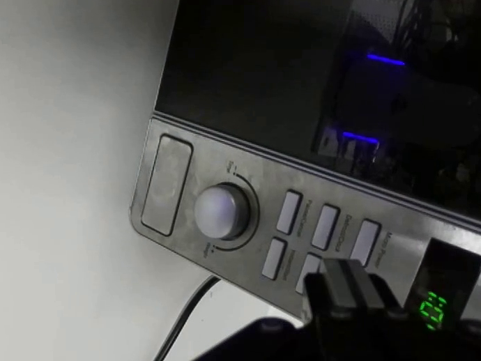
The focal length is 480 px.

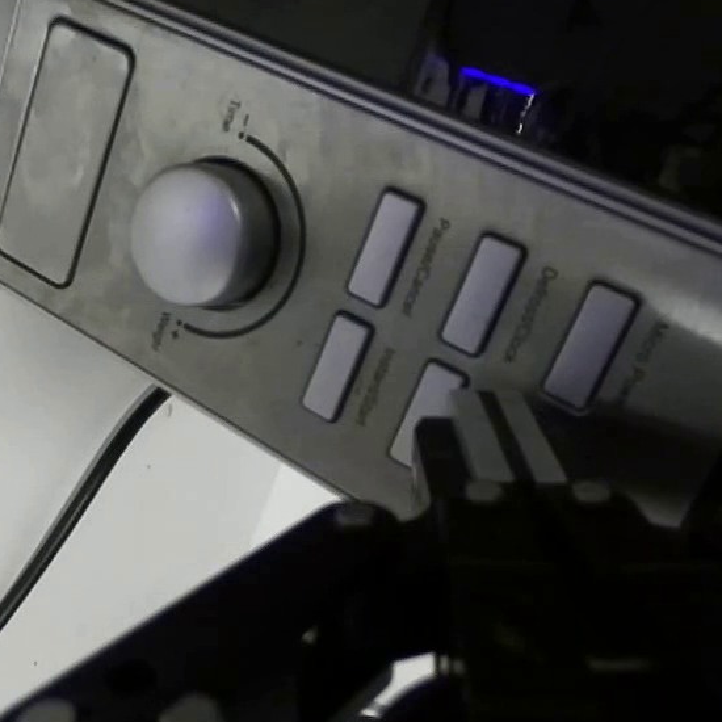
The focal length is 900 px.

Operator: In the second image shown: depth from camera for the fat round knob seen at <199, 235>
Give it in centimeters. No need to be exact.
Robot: 18cm
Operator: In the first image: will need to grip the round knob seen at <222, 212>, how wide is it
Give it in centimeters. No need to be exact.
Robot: 3cm
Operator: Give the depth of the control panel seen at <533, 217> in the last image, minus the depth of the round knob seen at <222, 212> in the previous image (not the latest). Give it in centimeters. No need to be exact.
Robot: -10cm
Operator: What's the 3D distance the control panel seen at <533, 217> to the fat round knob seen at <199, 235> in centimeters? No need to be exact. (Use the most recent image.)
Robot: 7cm
